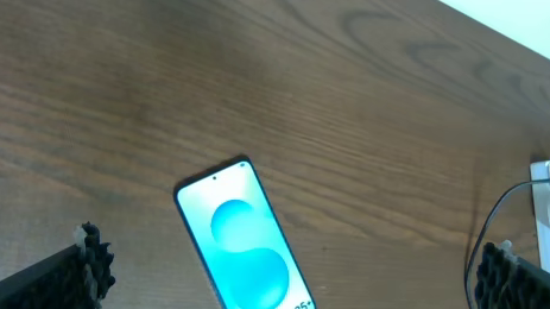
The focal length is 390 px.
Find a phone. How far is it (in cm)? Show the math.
Position in the image: (219, 196)
Opposite edges: (207, 272), (284, 237)
Size in pixels = √((284 - 207)² + (272 - 237)²) = 85 px
Real size ≈ 7.3 cm
Depth = focal length · real size / size in pixels = 390 · 7.3 / 85 = 33.5 cm
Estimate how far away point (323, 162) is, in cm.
40.2
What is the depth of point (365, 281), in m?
0.39
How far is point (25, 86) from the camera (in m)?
0.29
